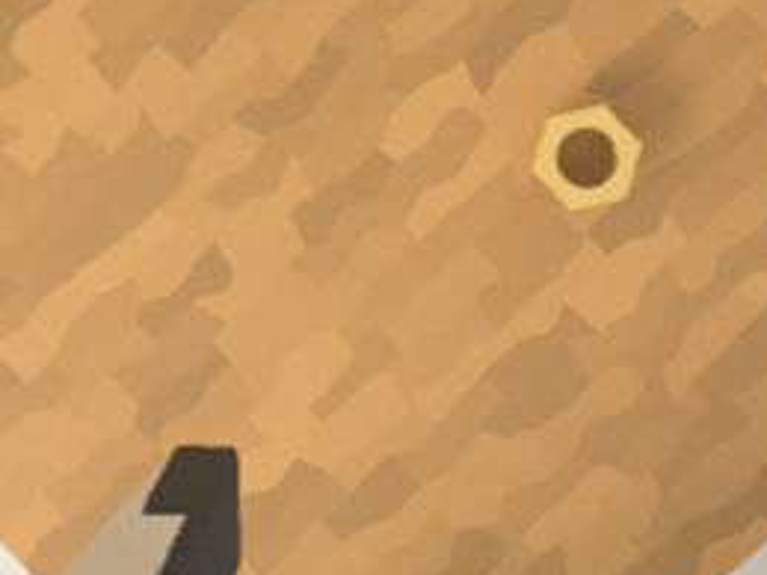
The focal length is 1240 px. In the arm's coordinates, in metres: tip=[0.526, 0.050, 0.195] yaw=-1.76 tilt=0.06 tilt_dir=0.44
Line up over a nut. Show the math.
Nut: pixel (602, 185)
Going straight down, the gripper lands at: (520, 177)
Error right in the image: about 0.027 m
Error up in the image: about 0.000 m
Image right, in the arm's axes = (cos(yaw), sin(yaw)) = (cos(-1.76), sin(-1.76)) = (-0.188, -0.982)
Image up, in the arm's axes = (-sin(yaw), cos(yaw)) = (0.982, -0.188)
Move = error right * image right + error up * image up = 0.027 * (-0.188, -0.982) + 0.000 * (0.982, -0.188) = (-0.005, -0.027) m
Goal = tip + move = (0.526, 0.050) + (-0.005, -0.027) = (0.521, 0.023) m
Distance to move = sqrt((-0.005)^2 + (-0.027)^2) = 0.027 m
Lined up to begin with (within 0.02 m)? 0.027 >= 0.02, so no
